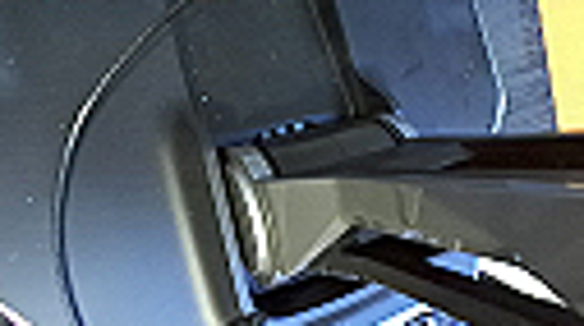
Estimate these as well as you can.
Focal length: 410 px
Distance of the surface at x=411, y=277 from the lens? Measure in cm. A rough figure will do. 23 cm
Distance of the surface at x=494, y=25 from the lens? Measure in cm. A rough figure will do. 98 cm
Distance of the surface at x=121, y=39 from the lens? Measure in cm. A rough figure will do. 39 cm
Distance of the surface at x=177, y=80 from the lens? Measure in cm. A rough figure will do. 40 cm
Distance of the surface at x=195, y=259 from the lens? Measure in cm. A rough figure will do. 38 cm
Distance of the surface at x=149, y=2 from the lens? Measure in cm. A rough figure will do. 40 cm
